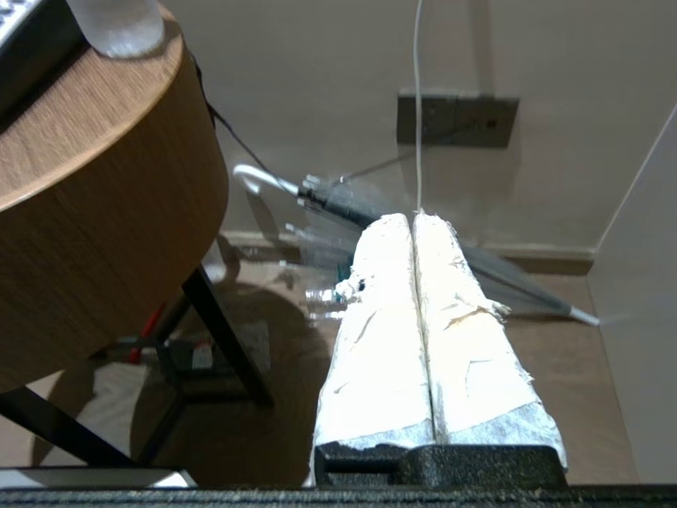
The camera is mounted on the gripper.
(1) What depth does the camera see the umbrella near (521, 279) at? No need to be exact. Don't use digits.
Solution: eighty-four centimetres
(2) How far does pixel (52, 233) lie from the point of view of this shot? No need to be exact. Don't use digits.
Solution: thirty-one centimetres
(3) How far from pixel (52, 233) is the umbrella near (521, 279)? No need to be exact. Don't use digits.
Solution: seventy-six centimetres
